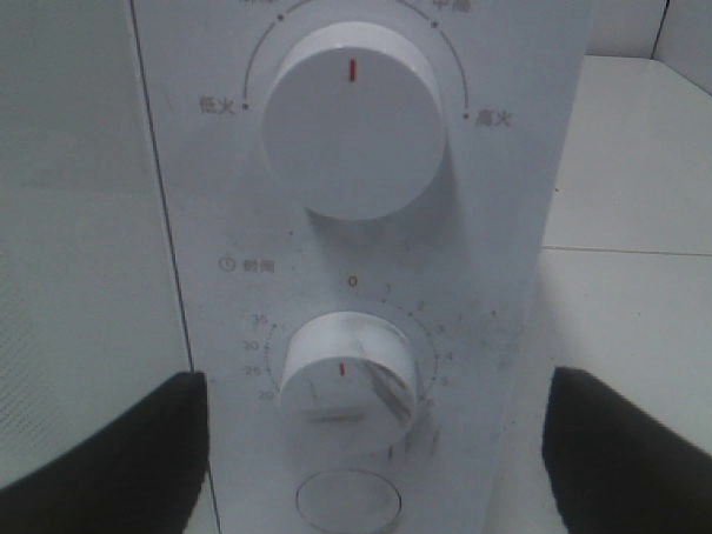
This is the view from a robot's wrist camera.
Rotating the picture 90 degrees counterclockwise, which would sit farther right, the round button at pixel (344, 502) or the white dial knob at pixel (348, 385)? The round button.
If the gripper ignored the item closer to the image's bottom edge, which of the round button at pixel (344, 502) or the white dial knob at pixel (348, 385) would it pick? The white dial knob.
